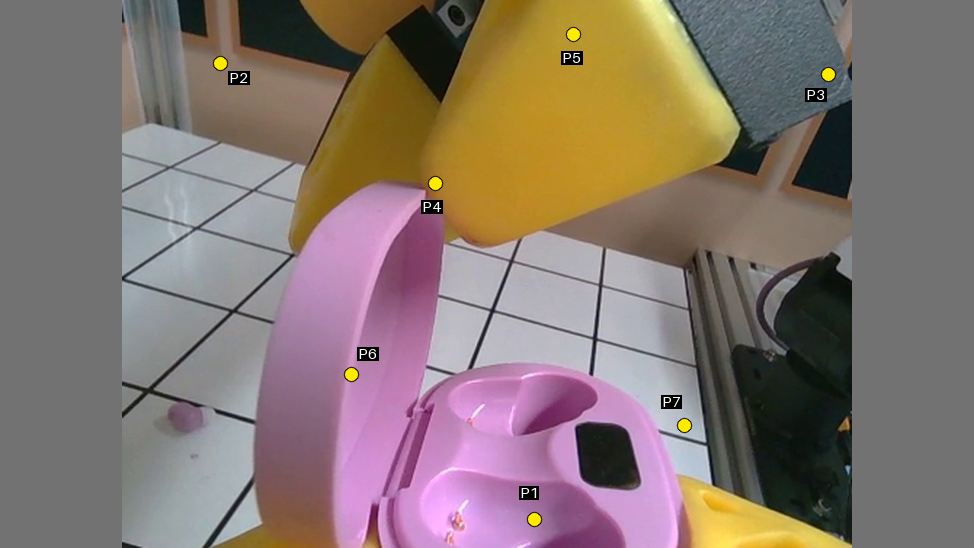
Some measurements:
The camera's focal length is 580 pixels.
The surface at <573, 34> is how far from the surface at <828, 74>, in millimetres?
45 mm
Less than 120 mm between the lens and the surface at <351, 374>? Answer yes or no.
yes
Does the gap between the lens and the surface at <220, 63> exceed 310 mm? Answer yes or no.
yes
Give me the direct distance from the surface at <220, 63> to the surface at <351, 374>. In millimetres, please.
823 mm
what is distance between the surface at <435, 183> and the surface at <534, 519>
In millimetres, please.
44 mm
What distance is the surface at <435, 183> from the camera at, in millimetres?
76 mm
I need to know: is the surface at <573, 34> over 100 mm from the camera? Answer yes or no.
no
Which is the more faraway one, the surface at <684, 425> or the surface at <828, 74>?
the surface at <684, 425>
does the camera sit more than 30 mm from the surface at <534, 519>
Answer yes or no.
yes
